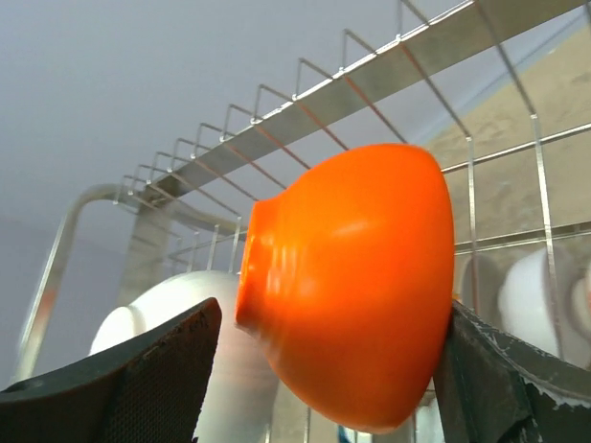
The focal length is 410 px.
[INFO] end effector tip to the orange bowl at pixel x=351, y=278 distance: 3.3 cm.
